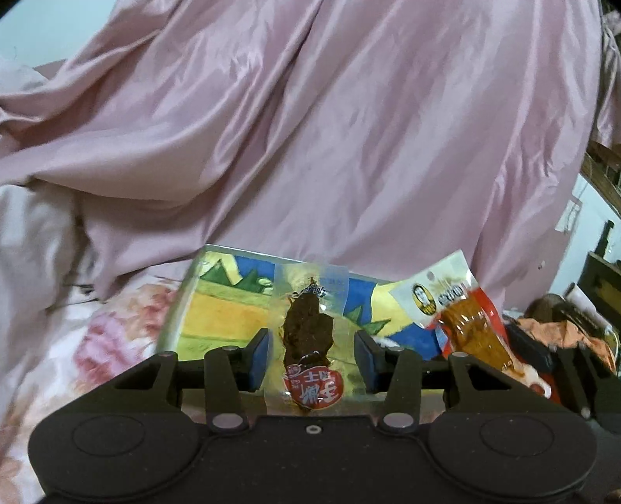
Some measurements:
Query: From where the camera stands, is the surface at x=167, y=462 or the surface at x=423, y=64 closer?
Result: the surface at x=167, y=462
Query: From where the camera stands, is the surface at x=476, y=220 or the surface at x=506, y=422 closer?
Result: the surface at x=506, y=422
Query: From where the camera stands, is the surface at x=368, y=78 or the surface at x=457, y=416 closer?
Result: the surface at x=457, y=416
Query: Please give distance of the surface at x=423, y=64 from the surface at x=506, y=422. In cm, please.
Result: approximately 57.2 centimeters
Query: What distance separates the surface at x=256, y=307 from the camera (cm)?
Result: approximately 34.1 centimeters
